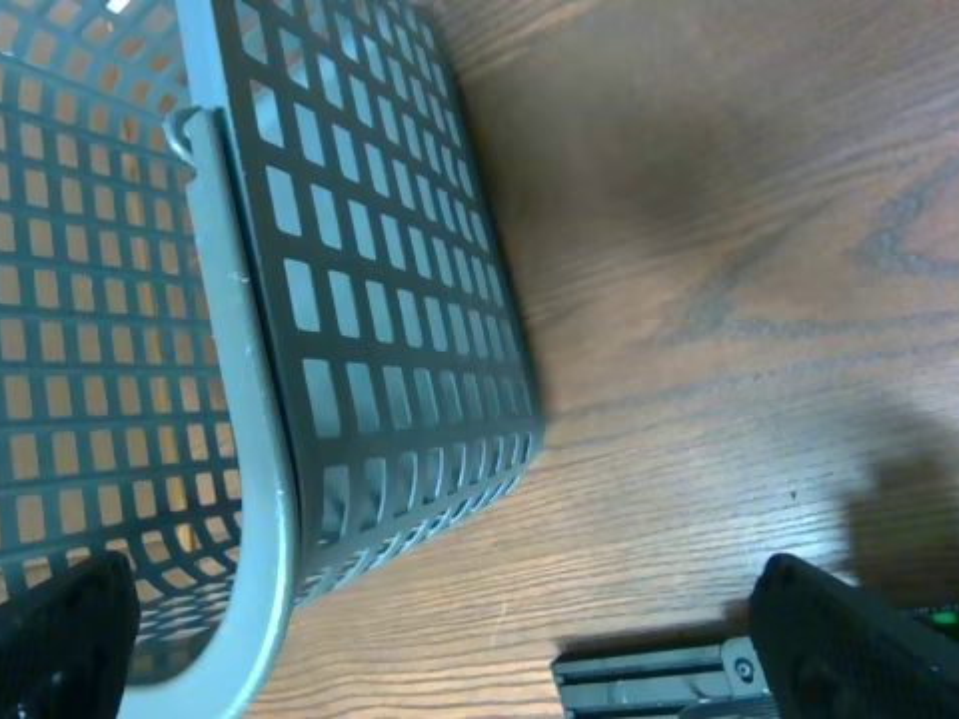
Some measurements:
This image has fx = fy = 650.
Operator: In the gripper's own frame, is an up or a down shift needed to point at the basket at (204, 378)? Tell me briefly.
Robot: Move down.
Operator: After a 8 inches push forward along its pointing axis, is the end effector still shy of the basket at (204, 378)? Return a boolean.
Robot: True
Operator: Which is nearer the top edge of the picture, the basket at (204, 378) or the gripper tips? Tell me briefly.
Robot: The basket at (204, 378) is closer to the top edge than the gripper tips.
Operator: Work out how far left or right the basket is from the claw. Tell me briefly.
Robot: About 6.9 inches to the left, I think.
